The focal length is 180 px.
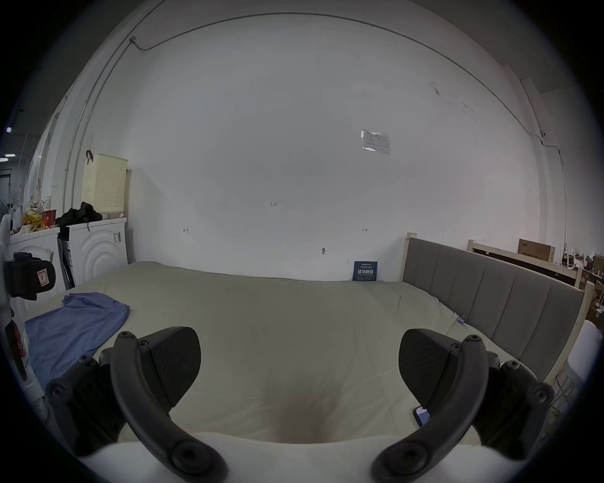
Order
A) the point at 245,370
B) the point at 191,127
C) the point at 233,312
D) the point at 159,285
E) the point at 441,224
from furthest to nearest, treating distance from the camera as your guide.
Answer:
the point at 441,224
the point at 191,127
the point at 159,285
the point at 233,312
the point at 245,370

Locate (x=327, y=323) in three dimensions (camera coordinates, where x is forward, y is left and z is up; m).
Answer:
(0.630, -0.098, -0.307)

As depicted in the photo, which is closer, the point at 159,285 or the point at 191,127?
the point at 159,285

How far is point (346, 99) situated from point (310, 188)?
75.4cm

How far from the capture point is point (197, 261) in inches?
44.95

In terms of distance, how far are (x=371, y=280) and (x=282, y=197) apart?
0.826m

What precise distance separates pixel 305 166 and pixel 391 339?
1038 mm

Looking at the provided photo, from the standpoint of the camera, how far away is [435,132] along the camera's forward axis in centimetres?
104.3

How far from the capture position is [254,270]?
115.9 centimetres

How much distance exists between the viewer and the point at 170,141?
1.007 metres

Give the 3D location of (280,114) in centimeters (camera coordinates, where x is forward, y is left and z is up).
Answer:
(102.0, 14.8, 86.9)

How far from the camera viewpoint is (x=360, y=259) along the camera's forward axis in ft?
3.856

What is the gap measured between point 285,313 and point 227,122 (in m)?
1.269

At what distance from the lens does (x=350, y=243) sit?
1.159m

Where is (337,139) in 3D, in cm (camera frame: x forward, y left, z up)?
(105.9, -23.6, 69.0)

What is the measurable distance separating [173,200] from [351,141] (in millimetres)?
1333

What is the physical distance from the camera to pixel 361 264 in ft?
3.875

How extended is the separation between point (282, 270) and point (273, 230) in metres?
0.265

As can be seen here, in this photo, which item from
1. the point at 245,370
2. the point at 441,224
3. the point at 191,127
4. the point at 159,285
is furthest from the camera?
the point at 441,224

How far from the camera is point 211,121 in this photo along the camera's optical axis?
100.3 centimetres

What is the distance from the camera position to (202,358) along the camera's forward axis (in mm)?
378

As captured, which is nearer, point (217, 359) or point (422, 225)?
point (217, 359)
